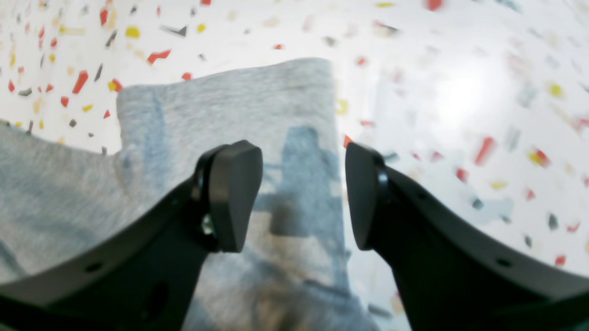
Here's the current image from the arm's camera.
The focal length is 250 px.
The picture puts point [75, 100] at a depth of 19.9 centimeters.
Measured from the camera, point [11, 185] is 19.7 centimeters away.
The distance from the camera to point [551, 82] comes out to 16.3 centimeters.
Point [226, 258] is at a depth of 18.0 centimeters.
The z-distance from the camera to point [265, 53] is 18.6 centimeters.
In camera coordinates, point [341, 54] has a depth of 18.0 centimeters.
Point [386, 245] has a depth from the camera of 8.4 centimeters.
